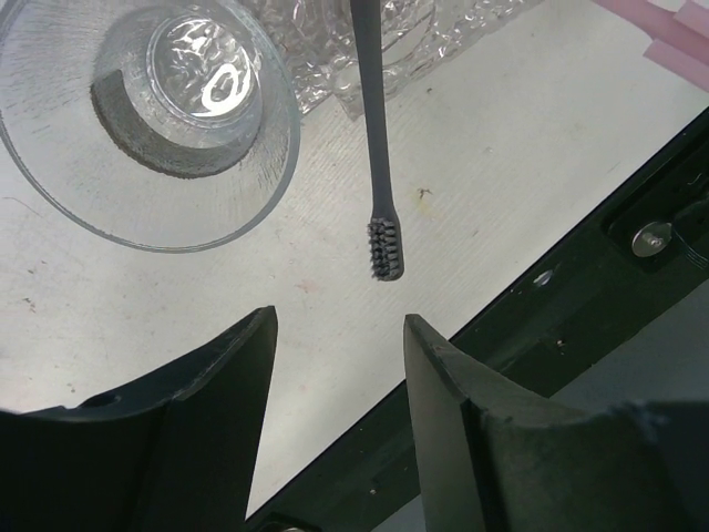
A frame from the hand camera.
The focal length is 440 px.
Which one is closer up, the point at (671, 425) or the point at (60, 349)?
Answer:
The point at (671, 425).
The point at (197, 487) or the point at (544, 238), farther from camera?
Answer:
The point at (544, 238).
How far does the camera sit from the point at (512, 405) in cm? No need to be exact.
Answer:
7 cm.
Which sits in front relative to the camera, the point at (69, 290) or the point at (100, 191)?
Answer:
The point at (100, 191).
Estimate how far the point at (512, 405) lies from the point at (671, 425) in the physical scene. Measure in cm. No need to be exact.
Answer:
4 cm.
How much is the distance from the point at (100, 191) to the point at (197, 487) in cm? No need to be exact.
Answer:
11 cm.
